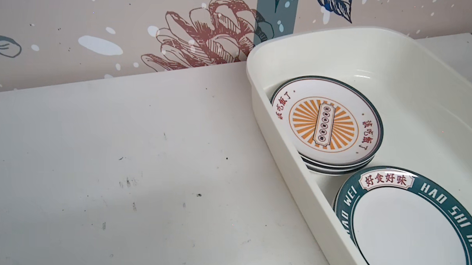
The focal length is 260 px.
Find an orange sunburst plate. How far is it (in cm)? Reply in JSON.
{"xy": [324, 124], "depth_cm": 42.6}
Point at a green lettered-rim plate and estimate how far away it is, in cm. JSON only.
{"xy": [414, 243], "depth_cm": 33.6}
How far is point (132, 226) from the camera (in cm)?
32.5
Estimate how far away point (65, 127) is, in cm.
40.3
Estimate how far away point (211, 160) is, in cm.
39.2
